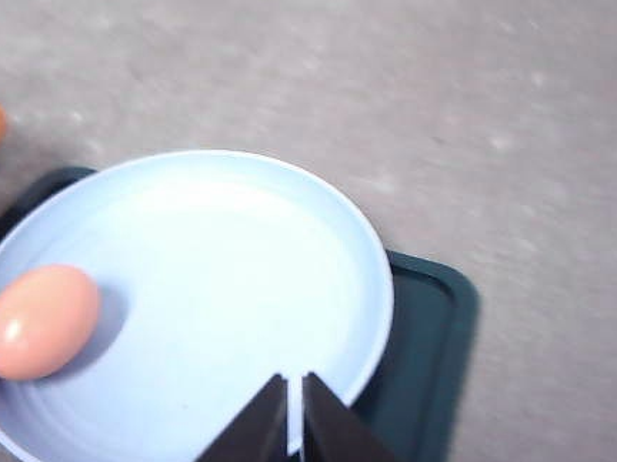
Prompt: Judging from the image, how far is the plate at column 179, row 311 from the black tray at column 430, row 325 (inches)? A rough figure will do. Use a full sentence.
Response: The estimated distance from the black tray at column 430, row 325 to the plate at column 179, row 311 is 5 inches.

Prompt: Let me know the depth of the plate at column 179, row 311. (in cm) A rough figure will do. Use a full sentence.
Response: From the viewpoint of this photo, the plate at column 179, row 311 is 32 centimeters away.

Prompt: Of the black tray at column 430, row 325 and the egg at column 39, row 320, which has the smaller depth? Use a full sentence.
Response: Of the two, the black tray at column 430, row 325 and the egg at column 39, row 320, the one nearest the camera is the egg.

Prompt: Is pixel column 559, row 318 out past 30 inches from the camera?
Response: No

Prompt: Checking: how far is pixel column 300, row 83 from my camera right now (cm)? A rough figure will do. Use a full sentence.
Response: The z-distance from the camera to pixel column 300, row 83 is 48 centimeters.

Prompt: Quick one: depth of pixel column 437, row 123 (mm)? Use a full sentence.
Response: Along the camera's viewing axis, pixel column 437, row 123 is 444 millimeters out.

